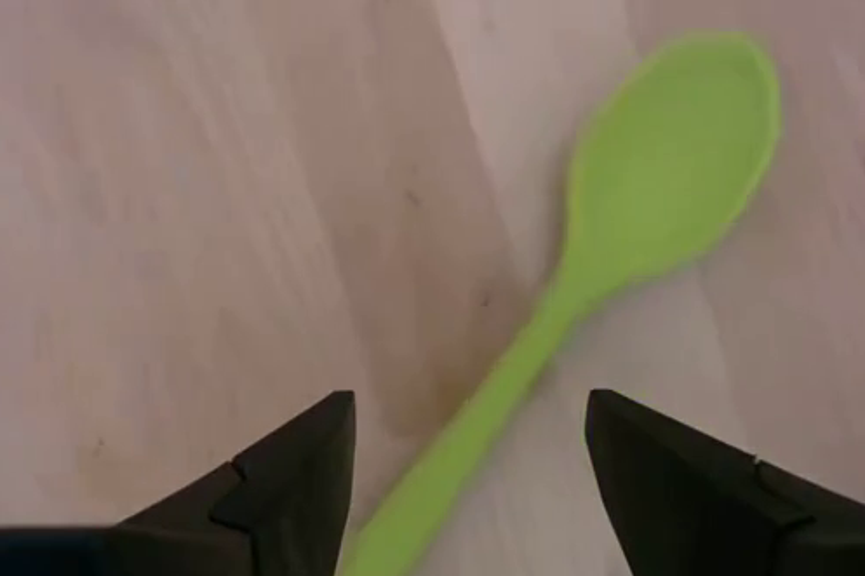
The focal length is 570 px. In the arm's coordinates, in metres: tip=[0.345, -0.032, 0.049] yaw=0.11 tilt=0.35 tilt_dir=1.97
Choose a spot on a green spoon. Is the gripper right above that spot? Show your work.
Green spoon: at (674, 150)
Where the gripper would land: (470, 380)
Offset right in the picture ≈ 0.051 m
Offset up in the picture ≈ 0.060 m
Picture right, in the arm's axes = (cos(yaw), sin(yaw)) = (cos(0.11), sin(0.11)) = (0.994, 0.110)
Picture up, in the arm's axes = (-sin(yaw), cos(yaw)) = (-0.110, 0.994)
Move = offset right × picture right + offset up × picture up = 0.051 × (0.994, 0.110) + 0.060 × (-0.110, 0.994) = (0.044, 0.065) m
Goal = tip + move = (0.345, -0.032) + (0.044, 0.065) = (0.389, 0.033) m
Length of the move = √(0.044² + 0.065²) = 0.078 m
Lined up (within 0.02 m)? 0.078 ≥ 0.02, so no
